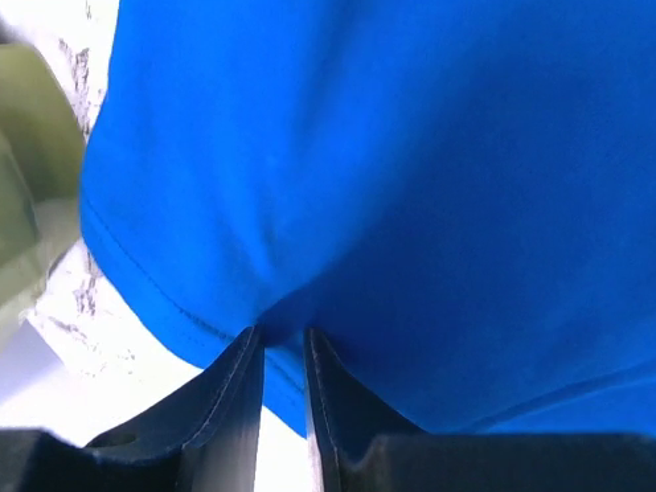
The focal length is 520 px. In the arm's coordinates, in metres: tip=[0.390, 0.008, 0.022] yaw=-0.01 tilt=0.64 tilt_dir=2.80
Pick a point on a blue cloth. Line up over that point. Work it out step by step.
Blue cloth: at (445, 159)
Going straight down, the gripper lands at: (291, 328)
Offset right in the image: about 0.035 m
Offset up in the image: about 0.064 m
Image right, in the arm's axes = (cos(yaw), sin(yaw)) = (cos(-0.01), sin(-0.01)) = (1.000, -0.010)
Image up, in the arm's axes = (-sin(yaw), cos(yaw)) = (0.010, 1.000)
Move = offset right * image right + offset up * image up = 0.035 * (1.000, -0.010) + 0.064 * (0.010, 1.000) = (0.036, 0.064) m
Goal = tip + move = (0.390, 0.008) + (0.036, 0.064) = (0.426, 0.072) m
Length of the move = sqrt(0.036^2 + 0.064^2) = 0.073 m
Already lined up (within 0.02 m)? 0.073 >= 0.02, so no
